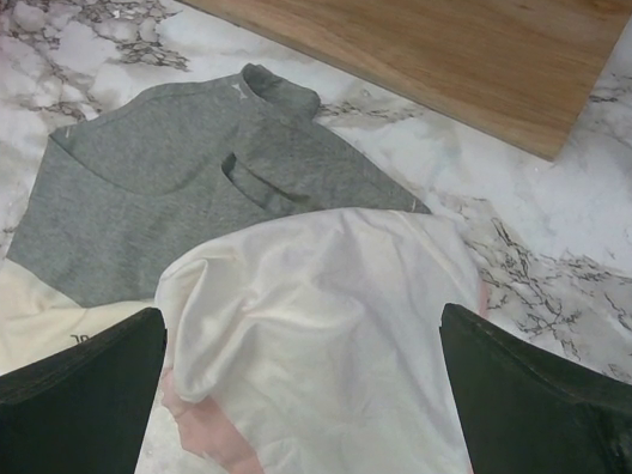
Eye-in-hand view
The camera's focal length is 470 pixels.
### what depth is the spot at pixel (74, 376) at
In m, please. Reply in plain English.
Relative to the camera, the spot at pixel (74, 376) sits at a depth of 0.093 m.

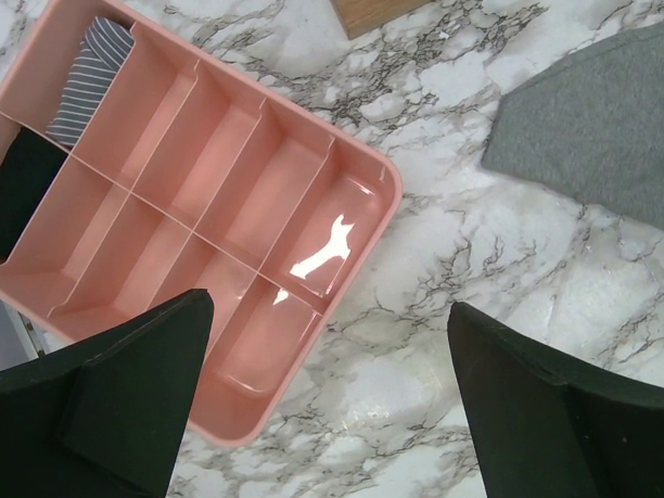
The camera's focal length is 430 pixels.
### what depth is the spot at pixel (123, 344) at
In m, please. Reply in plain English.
Relative to the camera, the spot at pixel (123, 344) sits at a depth of 0.095 m.

